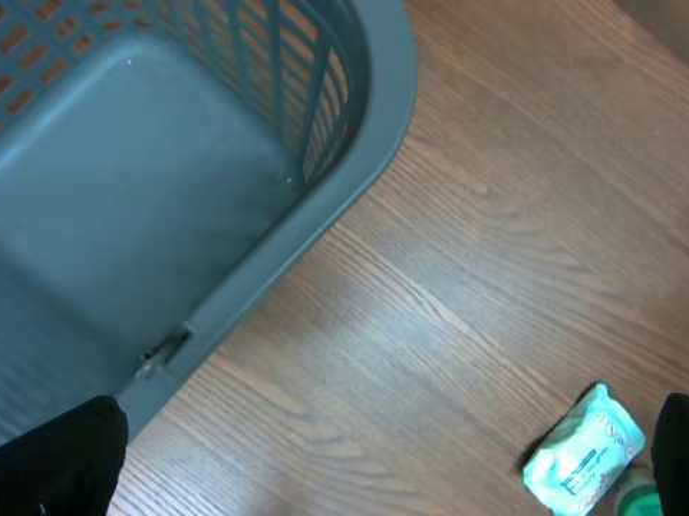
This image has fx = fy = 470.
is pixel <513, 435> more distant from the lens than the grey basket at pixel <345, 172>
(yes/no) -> Yes
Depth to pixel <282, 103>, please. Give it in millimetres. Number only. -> 355
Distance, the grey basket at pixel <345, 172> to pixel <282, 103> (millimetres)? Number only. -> 197
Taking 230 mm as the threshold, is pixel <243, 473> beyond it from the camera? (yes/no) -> Yes
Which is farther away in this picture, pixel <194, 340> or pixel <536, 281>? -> pixel <536, 281>
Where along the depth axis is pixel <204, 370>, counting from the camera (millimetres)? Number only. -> 446
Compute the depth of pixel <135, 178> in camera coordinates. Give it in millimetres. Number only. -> 446
